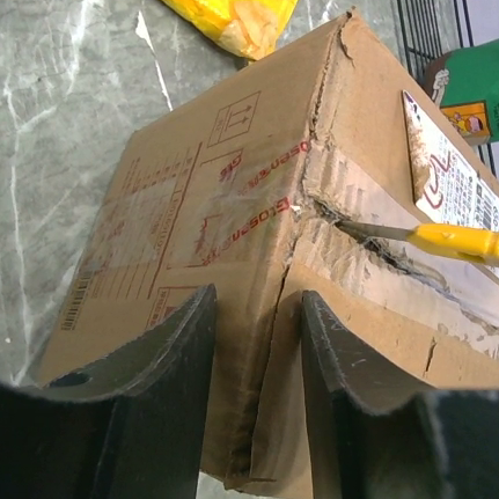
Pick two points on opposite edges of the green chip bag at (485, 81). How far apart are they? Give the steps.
True size: about 11.7 cm
Endpoints: (479, 45), (495, 141)
Size in pixels = sqrt((495 - 479)^2 + (141 - 45)^2) = 97 px
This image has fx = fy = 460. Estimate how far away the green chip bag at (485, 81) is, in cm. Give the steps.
Depth = focal length * true size / size in pixels = 460 * 11.7 / 97 = 55.5 cm
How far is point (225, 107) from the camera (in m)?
0.212
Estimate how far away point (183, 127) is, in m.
0.237
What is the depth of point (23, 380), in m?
0.254
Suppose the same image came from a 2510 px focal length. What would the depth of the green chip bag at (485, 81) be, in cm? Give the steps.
Depth = focal length * true size / size in pixels = 2510 * 11.7 / 97 = 302.8 cm
